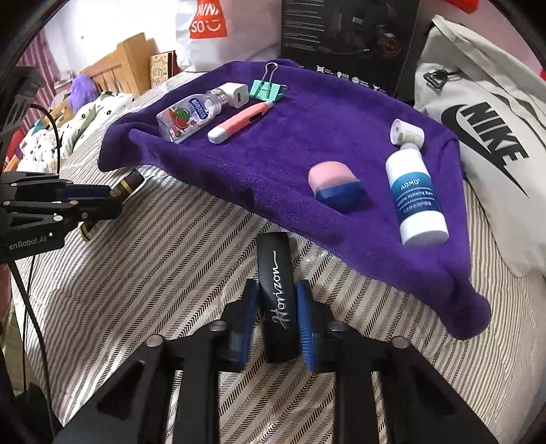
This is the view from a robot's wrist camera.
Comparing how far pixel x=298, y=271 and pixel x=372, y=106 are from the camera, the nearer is pixel x=298, y=271.
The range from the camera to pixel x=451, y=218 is 4.6 inches.
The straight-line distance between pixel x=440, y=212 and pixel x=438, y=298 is 2.2 inches.
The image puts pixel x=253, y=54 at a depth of 10.8 inches.
